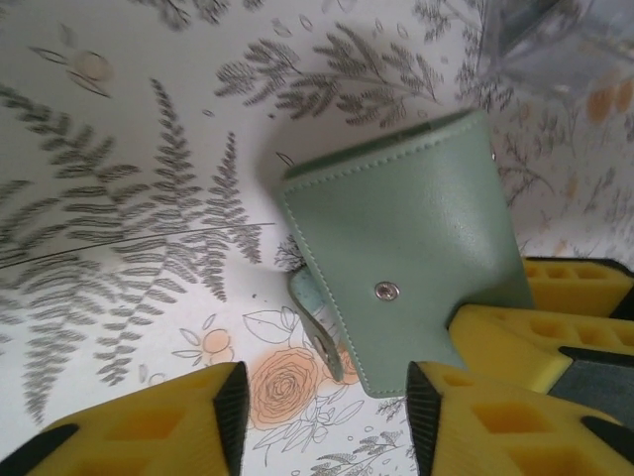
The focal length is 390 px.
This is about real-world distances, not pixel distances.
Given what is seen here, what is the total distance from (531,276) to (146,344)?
15.3cm

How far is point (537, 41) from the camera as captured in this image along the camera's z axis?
180 millimetres

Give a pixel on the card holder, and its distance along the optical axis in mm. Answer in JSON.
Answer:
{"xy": [416, 233], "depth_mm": 131}

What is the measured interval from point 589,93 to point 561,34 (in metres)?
0.113

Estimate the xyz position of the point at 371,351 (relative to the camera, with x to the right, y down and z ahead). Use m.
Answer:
(0.021, 0.046, 0.158)

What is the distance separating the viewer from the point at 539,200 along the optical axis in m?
0.260

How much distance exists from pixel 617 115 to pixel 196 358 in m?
0.345

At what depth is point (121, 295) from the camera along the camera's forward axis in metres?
0.125

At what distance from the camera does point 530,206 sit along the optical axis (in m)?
0.256

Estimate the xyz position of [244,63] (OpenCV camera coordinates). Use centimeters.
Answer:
(-2.6, -5.8, 12.9)

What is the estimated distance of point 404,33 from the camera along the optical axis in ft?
0.533

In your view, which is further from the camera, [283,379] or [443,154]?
[283,379]

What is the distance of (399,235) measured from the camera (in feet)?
0.434

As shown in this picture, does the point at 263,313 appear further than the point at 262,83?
Yes

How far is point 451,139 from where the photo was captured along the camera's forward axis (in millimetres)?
117

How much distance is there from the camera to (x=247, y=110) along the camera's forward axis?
0.133 m

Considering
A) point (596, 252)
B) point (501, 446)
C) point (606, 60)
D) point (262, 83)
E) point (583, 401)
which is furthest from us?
point (596, 252)

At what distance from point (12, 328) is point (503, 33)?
0.232 m
